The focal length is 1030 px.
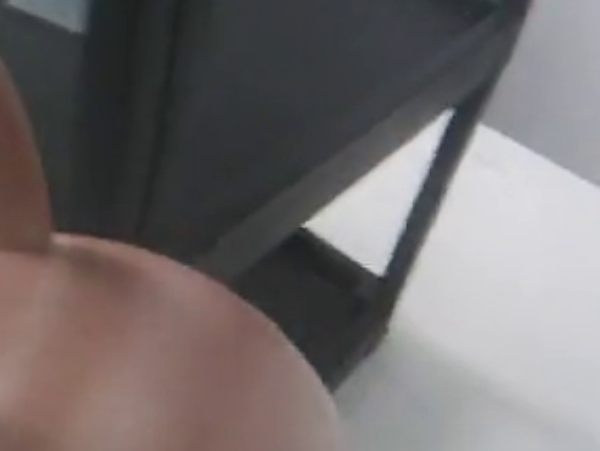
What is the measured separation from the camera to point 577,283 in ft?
1.77

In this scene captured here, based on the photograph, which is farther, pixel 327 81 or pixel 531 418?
pixel 531 418

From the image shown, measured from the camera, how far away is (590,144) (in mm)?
727

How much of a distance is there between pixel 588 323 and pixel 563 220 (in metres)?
0.08

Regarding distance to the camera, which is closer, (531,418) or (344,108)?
(344,108)

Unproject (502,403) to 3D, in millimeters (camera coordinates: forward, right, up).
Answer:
(460, 91, -80)

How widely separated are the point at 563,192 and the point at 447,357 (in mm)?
172

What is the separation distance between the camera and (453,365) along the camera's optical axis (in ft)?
1.55

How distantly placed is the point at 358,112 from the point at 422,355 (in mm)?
219

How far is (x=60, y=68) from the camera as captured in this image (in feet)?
0.86

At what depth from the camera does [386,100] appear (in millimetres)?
285

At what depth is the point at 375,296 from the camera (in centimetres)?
46.5

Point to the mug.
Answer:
(64, 405)

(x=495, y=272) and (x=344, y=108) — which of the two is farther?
(x=495, y=272)

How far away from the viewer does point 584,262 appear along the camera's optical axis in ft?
1.82

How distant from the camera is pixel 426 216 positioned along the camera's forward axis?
0.45m

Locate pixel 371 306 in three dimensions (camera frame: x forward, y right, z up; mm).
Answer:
(462, 32, -36)

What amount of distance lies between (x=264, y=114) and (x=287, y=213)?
3.1cm
